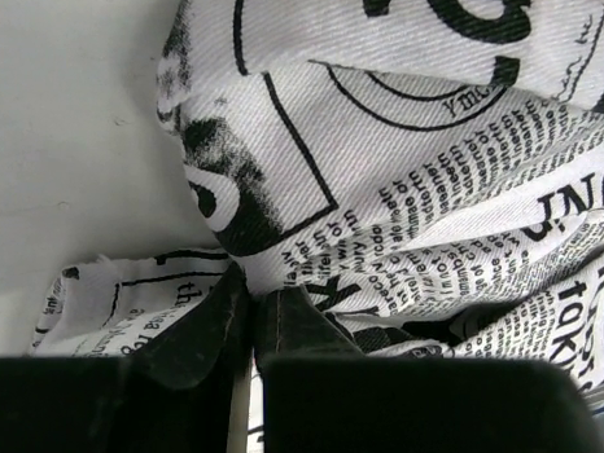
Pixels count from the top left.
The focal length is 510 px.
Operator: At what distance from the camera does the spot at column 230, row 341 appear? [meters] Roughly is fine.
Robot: about 0.09 m
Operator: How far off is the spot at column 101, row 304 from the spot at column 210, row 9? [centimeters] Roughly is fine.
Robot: about 9 cm
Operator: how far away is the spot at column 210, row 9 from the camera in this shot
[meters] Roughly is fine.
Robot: about 0.10 m
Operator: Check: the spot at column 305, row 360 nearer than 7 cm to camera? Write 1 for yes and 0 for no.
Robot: 1
